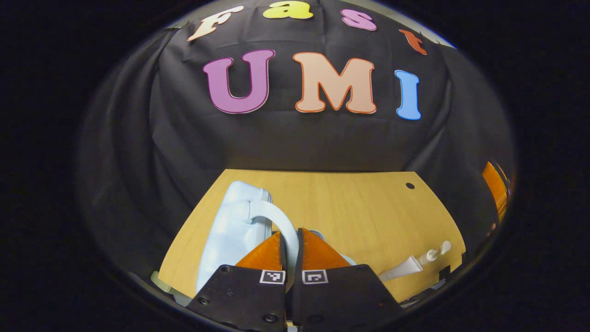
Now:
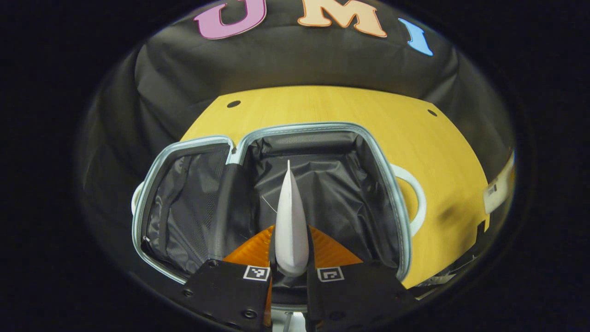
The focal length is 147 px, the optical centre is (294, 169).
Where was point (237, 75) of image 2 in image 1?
[243, 154]
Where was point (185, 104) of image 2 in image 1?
[195, 166]
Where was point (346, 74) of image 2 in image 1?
[333, 159]
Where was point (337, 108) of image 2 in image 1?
[320, 196]
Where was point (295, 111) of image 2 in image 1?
[287, 199]
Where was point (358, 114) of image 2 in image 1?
[336, 202]
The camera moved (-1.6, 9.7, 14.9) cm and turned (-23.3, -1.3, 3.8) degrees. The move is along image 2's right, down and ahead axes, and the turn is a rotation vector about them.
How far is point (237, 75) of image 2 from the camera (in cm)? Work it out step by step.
Same point in image 1: (243, 154)
Lens distortion: too large to triangulate
Depth ≈ 44.0 cm
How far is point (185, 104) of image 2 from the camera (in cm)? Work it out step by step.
Same point in image 1: (195, 166)
Lens distortion: too large to triangulate
Depth ≈ 49.6 cm
